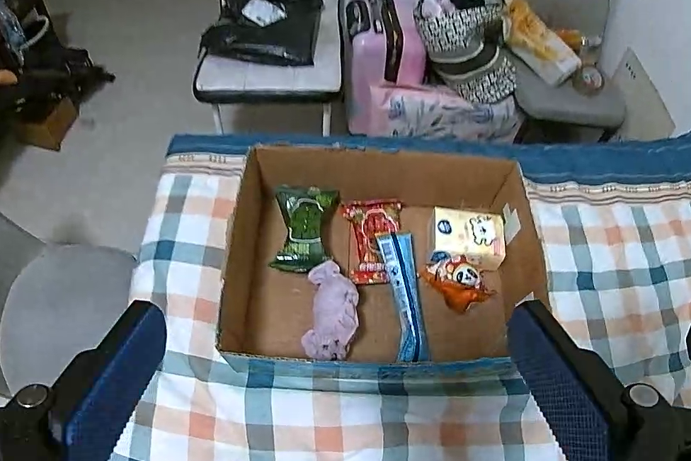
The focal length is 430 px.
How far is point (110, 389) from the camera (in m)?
0.075
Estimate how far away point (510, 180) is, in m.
0.539
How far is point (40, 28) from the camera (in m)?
1.715
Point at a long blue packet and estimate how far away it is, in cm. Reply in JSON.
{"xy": [404, 306], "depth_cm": 48.8}
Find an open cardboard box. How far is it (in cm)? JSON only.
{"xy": [247, 250], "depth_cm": 51.4}
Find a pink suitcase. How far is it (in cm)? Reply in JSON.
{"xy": [389, 44], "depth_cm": 125.0}
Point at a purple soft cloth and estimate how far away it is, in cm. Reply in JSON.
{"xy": [332, 319], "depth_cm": 45.3}
